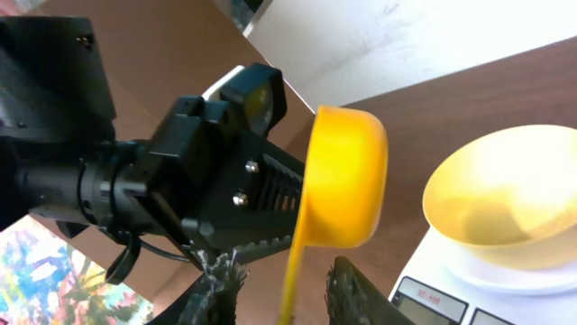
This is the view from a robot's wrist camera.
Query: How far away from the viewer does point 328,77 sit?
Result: 87.0 cm
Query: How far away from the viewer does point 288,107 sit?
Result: 105.6 cm
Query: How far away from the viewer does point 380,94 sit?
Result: 76.8 cm
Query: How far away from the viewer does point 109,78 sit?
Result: 83.9 cm
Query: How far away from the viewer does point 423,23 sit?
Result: 54.5 cm
